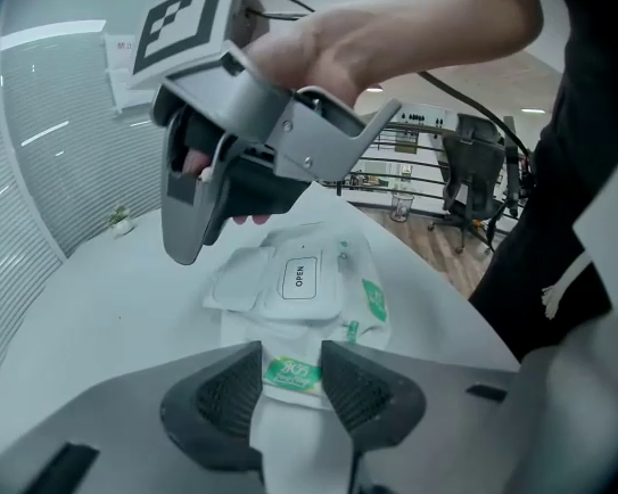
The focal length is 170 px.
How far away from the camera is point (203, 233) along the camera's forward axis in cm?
12.2

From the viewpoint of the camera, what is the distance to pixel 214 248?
0.827 feet

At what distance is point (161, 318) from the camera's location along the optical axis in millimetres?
150

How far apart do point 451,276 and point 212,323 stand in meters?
1.734

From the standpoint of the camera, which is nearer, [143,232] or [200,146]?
[200,146]

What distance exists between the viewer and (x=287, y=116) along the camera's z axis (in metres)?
0.109

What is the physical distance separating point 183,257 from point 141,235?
1.263 ft

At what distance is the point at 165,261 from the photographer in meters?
0.235

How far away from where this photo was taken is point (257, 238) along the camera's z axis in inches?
10.54

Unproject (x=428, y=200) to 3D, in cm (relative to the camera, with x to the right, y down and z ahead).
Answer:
(169.0, -65.6, 215.1)

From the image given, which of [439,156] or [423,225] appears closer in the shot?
[423,225]

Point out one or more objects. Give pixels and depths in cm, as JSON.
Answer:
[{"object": "OPEN sticker", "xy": [299, 280], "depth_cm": 13.8}]

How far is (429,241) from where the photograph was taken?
1.639m

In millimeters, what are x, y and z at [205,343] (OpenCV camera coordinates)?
(-97, 92, 131)

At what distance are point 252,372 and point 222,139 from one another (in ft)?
0.496

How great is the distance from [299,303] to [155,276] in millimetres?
248

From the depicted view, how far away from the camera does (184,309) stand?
162 millimetres

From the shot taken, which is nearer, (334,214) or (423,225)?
(334,214)
